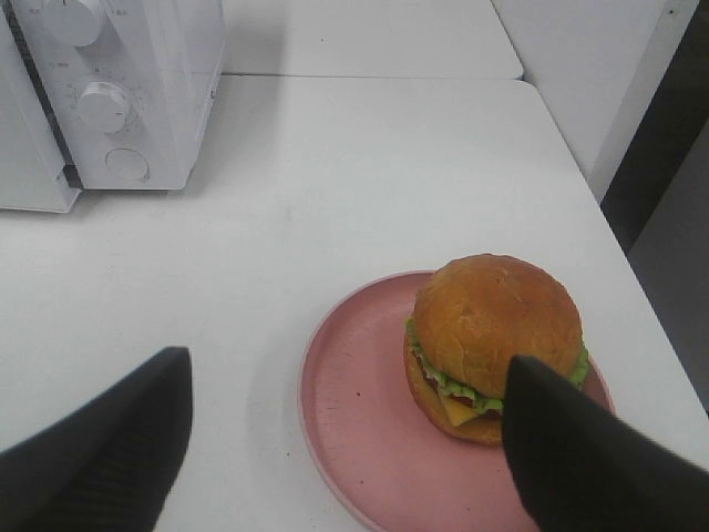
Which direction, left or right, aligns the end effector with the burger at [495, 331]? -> right
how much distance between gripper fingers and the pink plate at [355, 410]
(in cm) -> 26.6
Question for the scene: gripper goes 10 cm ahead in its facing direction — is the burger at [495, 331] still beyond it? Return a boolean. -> True
